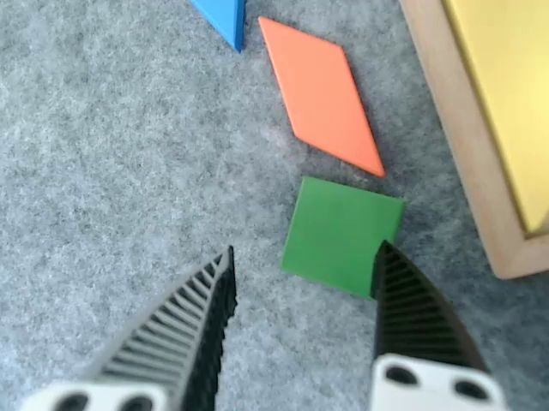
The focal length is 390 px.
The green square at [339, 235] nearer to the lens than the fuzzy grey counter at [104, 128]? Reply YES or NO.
YES
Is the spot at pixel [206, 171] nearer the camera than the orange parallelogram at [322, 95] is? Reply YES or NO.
NO
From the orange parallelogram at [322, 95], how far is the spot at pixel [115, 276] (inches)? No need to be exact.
5 inches
